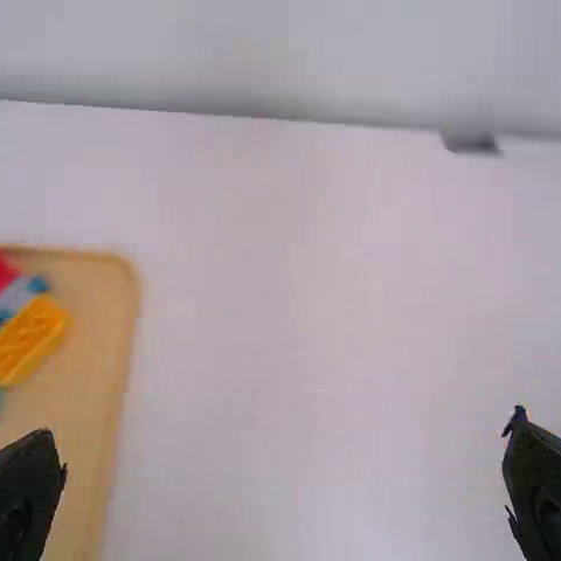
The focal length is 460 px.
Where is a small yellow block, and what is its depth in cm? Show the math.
Location: (14, 350)
Endpoints: (4, 325), (42, 362)
Apparent span = sqrt((42 - 4)**2 + (362 - 325)**2) = 53 px
Real span ~ 3.7 cm
Depth = focal length * real span / apparent span = 460 * 3.7 / 53 = 32.1 cm
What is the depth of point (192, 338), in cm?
36.6
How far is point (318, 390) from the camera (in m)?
0.358
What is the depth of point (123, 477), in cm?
31.3
